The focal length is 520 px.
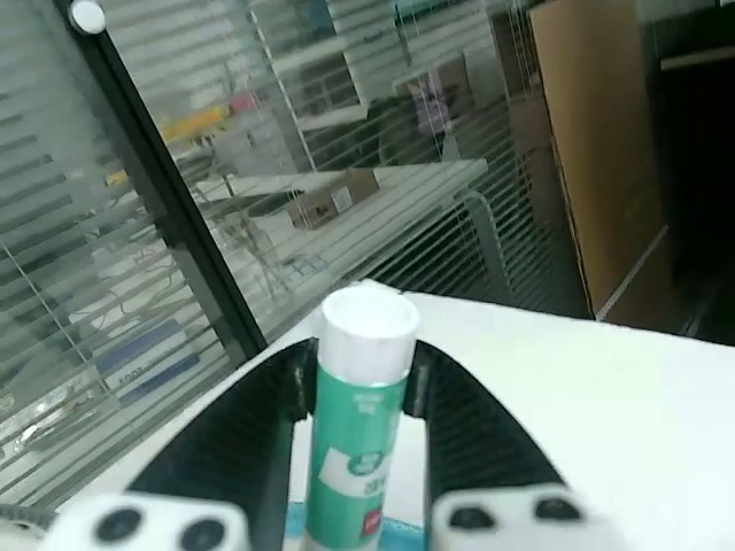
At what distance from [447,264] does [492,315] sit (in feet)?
1.492

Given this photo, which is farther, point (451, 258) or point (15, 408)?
point (451, 258)

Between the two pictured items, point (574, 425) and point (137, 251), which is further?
point (137, 251)

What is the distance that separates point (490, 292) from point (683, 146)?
88.6 cm

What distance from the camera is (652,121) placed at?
1.417 meters

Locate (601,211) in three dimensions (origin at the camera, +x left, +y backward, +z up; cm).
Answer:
(-54.0, -126.7, 15.7)

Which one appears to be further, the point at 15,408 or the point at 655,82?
the point at 655,82

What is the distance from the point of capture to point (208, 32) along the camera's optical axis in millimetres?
681

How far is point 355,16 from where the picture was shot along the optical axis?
839mm

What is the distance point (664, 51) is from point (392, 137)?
38.78 inches

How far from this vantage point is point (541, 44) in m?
1.048

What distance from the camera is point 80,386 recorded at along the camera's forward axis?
655mm

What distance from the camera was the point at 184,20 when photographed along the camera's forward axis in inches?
25.76

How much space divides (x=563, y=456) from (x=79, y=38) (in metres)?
0.649

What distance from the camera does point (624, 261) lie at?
137.0cm

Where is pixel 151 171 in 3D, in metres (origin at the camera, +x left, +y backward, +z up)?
(0.284, -0.646, 0.130)

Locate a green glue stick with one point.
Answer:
[360,413]

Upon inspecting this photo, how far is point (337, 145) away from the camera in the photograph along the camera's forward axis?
860 mm
